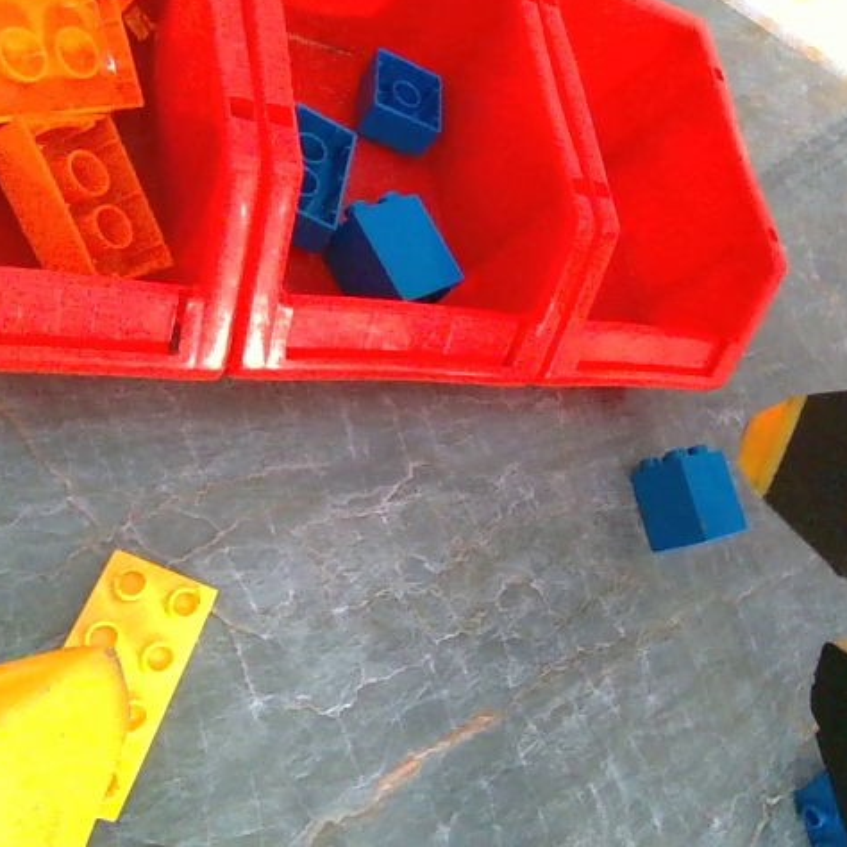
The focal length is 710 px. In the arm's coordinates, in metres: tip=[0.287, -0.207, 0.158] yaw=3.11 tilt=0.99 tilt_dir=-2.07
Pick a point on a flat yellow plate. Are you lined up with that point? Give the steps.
Flat yellow plate: at (142, 642)
Where the gripper would land if lowered vertically: (187, 696)
Offset right in the image ≈ -0.016 m
Offset up in the image ≈ 0.014 m
Image right, in the arm's axes = (cos(yaw), sin(yaw)) = (cos(3.11), sin(3.11)) = (-1.000, 0.032)
Image up, in the arm's axes = (-sin(yaw), cos(yaw)) = (-0.032, -1.000)
Move = offset right * image right + offset up * image up = -0.016 * (-1.000, 0.032) + 0.014 * (-0.032, -1.000) = (0.016, -0.015) m
Target = tip + move = (0.287, -0.207) + (0.016, -0.015) = (0.303, -0.222) m
Length of the move = sqrt(0.016^2 + (-0.015)^2) = 0.022 m
Lined up (within 0.02 m)? 0.022 >= 0.02, so no
